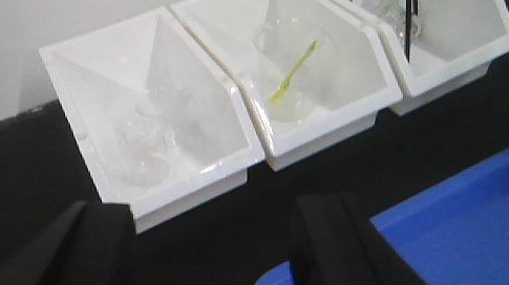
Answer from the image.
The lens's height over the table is 41.8 cm.
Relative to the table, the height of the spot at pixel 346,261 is 32.8 cm.
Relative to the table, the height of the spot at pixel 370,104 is 6.3 cm.
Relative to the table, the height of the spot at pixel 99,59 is 7.9 cm.
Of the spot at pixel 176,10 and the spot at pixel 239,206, the spot at pixel 176,10 is higher.
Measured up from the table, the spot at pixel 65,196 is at 0.0 cm.
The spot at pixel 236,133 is 7.2 cm above the table.
